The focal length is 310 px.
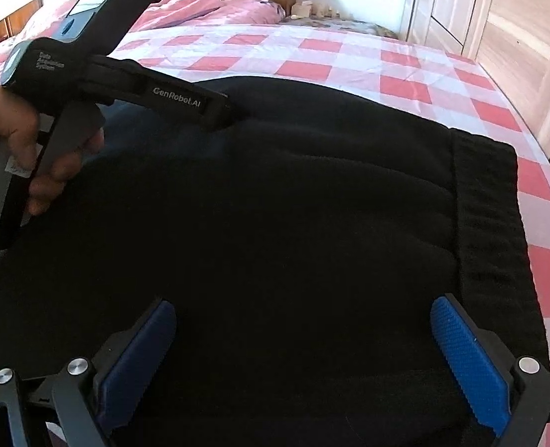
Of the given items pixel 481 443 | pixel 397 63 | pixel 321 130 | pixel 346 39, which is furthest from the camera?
pixel 346 39

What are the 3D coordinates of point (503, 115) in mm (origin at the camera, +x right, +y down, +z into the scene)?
(261, -125, 268)

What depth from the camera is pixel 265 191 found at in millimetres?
143

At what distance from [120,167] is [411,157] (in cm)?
16.6

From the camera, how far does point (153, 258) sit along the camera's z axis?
12.8 cm

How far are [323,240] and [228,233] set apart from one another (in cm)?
4.1

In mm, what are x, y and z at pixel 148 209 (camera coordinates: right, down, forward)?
(-62, -7, 142)

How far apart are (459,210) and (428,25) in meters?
1.047

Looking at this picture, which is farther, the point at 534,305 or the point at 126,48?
the point at 126,48

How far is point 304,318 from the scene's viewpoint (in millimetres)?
111

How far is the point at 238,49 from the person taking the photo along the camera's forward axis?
14.46 inches

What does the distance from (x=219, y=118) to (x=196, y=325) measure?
0.343ft

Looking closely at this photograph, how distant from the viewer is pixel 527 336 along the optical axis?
3.61 inches

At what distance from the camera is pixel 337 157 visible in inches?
6.21

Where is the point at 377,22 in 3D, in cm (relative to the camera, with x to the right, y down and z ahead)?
(56.4, -115.9, 142.4)

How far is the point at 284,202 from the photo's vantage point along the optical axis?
0.139 meters

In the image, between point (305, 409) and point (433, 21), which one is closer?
point (305, 409)

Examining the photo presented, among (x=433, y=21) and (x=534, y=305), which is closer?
(x=534, y=305)

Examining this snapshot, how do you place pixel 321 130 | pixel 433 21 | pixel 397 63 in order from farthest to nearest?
1. pixel 433 21
2. pixel 397 63
3. pixel 321 130

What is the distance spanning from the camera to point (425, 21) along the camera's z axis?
2.800 ft

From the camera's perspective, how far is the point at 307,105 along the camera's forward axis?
0.622ft

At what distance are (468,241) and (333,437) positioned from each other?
0.105 metres

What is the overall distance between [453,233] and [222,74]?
279mm
